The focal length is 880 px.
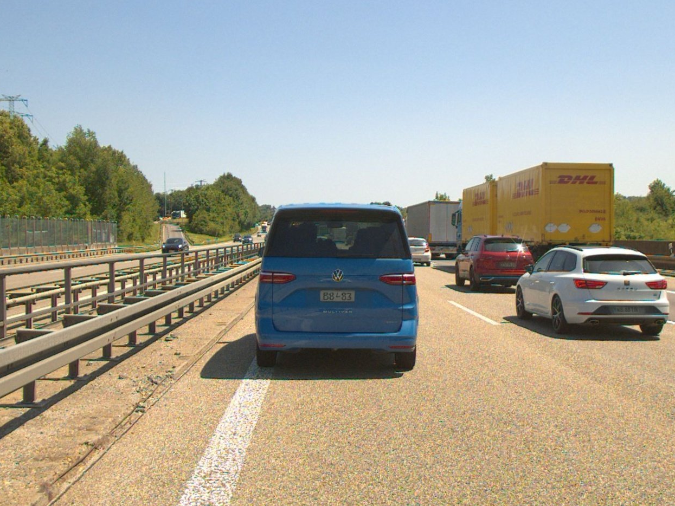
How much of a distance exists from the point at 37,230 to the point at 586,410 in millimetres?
72357

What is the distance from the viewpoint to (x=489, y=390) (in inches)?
355

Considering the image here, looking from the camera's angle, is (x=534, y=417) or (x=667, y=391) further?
(x=667, y=391)

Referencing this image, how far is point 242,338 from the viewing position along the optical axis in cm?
1332

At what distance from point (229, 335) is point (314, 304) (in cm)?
435

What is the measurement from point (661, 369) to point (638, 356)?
1.28 m

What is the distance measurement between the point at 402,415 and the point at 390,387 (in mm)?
1409

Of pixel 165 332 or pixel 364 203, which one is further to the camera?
pixel 165 332

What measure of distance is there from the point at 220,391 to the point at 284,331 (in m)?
1.21

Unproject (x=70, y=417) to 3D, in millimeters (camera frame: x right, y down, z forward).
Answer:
(-2145, 1260, 7092)

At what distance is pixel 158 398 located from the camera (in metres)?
8.26

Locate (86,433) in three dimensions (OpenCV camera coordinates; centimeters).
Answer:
(-186, 128, 655)

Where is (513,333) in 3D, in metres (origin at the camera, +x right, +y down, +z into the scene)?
(2.89, 1.27, 14.41)

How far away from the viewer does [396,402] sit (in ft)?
26.8

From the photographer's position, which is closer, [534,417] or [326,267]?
[534,417]

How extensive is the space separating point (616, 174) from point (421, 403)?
24.4m

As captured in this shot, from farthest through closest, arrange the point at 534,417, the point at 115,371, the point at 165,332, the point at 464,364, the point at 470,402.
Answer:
the point at 165,332
the point at 464,364
the point at 115,371
the point at 470,402
the point at 534,417

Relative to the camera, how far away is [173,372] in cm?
952

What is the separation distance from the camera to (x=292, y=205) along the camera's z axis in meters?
9.87

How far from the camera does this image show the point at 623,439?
6735mm

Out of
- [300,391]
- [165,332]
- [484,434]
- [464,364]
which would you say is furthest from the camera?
[165,332]

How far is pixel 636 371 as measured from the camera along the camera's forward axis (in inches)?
408

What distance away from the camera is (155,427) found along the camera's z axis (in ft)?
23.5
